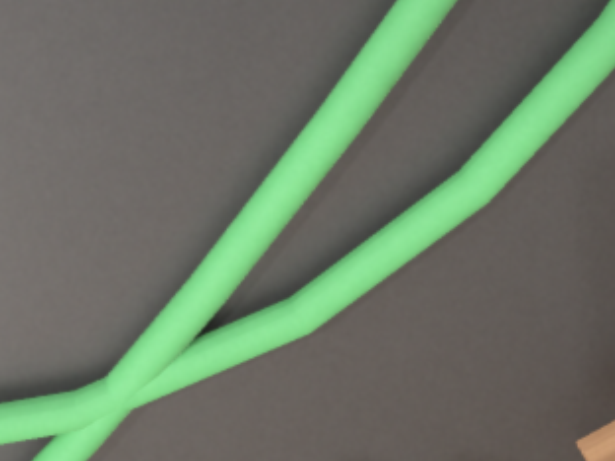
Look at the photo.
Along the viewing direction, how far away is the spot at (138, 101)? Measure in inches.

5.3 in.

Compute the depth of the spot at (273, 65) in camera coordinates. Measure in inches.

5.4 in.

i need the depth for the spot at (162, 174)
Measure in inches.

5.6 in.

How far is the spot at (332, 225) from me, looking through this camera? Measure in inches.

6.0 in.

